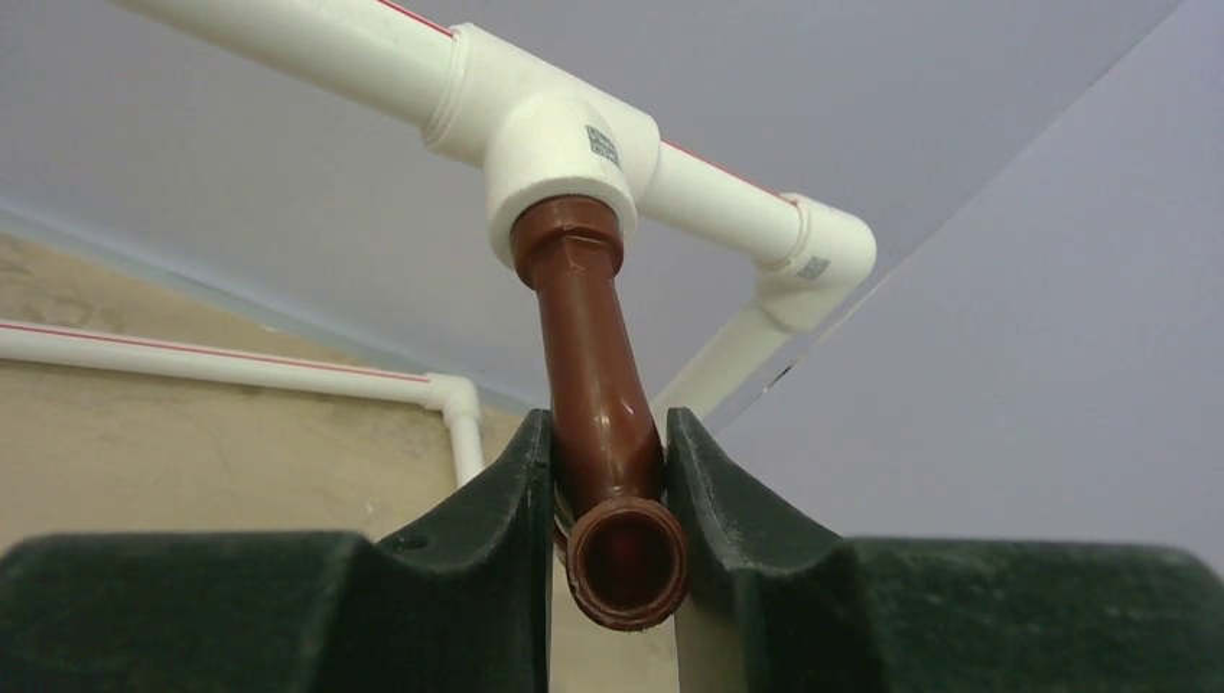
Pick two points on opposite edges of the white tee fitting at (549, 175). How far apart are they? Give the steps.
True size ≈ 5.6 cm
Opposite edges: (433, 116), (636, 220)
Size in the image = √((636 - 433)² + (220 - 116)²) = 228 px
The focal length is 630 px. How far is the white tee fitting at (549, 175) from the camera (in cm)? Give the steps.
Distance from the camera = focal length × true size / size in the image = 630 × 5.6 / 228 = 15.5 cm
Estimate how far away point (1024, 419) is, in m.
0.436
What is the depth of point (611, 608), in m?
0.105
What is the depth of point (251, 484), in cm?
44.4
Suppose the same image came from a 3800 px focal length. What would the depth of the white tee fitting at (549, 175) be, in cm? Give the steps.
Distance from the camera = focal length × true size / size in the image = 3800 × 5.6 / 228 = 93.3 cm
